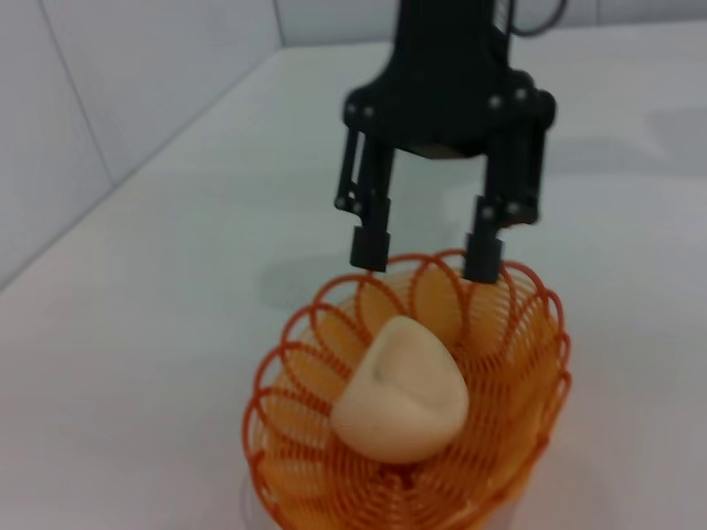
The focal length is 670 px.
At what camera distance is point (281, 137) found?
633mm

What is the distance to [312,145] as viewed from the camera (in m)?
0.61

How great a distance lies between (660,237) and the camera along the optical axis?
0.42 metres

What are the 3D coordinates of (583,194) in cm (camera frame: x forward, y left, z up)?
(47.6, -16.7, 5.1)

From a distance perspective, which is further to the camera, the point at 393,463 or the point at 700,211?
the point at 700,211

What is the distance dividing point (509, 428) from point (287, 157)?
14.44 inches

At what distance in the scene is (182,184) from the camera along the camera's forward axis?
580 mm

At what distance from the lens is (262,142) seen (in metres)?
0.63

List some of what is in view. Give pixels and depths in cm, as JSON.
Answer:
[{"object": "basket", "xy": [510, 389], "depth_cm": 31.7}, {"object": "pastry", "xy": [400, 389], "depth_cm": 27.8}]

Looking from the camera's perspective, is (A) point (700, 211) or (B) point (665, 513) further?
(A) point (700, 211)

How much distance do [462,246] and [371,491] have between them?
8.08 inches

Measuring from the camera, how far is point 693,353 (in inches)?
13.39

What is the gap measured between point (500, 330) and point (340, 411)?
0.346 ft

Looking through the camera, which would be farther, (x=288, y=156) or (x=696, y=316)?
(x=288, y=156)

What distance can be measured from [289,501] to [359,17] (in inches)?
26.65

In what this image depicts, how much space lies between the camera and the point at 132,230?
20.73 inches

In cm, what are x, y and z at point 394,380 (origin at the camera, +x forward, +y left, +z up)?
(27.9, -2.0, -4.7)

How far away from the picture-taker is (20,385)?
0.40m
